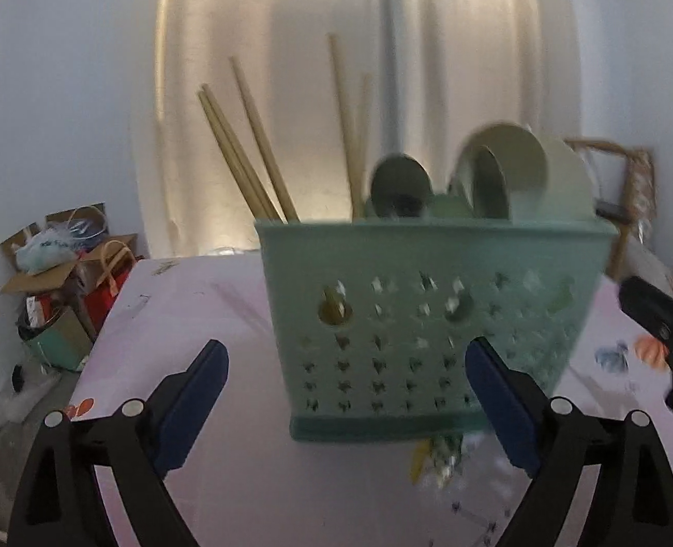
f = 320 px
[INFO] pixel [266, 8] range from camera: 108.5 cm
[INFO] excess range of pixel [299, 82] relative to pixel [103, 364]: 105.5 cm
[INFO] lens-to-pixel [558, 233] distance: 12.5 cm
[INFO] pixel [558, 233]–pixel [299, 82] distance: 149.0 cm
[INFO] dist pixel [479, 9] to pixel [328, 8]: 83.7 cm
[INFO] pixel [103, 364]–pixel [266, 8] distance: 157.8 cm
